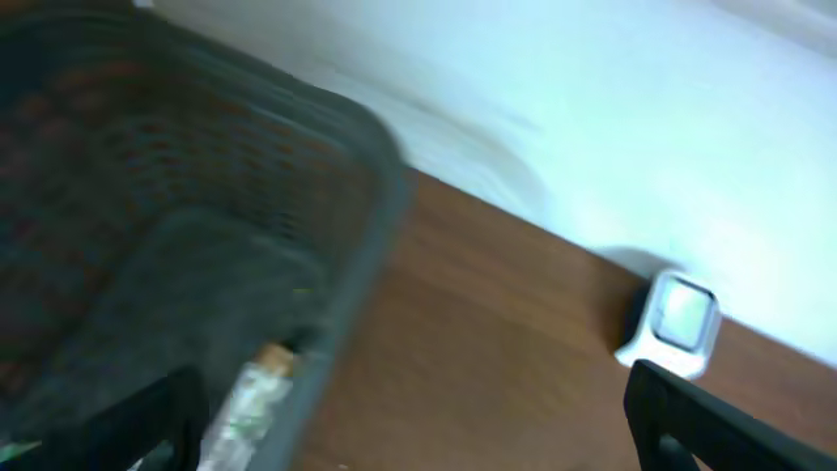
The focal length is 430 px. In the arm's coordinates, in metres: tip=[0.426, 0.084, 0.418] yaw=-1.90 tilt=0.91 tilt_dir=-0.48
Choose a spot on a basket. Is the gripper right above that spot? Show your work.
Basket: at (204, 182)
Where the gripper would land: (342, 423)
Error right in the picture ≈ -0.174 m
Error up in the picture ≈ 0.237 m
Picture right, in the arm's axes = (cos(yaw), sin(yaw)) = (cos(-1.90), sin(-1.90)) = (-0.323, -0.946)
Picture up, in the arm's axes = (-sin(yaw), cos(yaw)) = (0.946, -0.323)
Move = error right * picture right + error up * picture up = -0.174 * (-0.323, -0.946) + 0.237 * (0.946, -0.323) = (0.280, 0.088) m
Target = tip + move = (0.426, 0.084) + (0.280, 0.088) = (0.706, 0.172) m
Length of the move = sqrt(0.280^2 + 0.088^2) = 0.294 m
Lined up (within 0.02 m)? 0.294 >= 0.02, so no
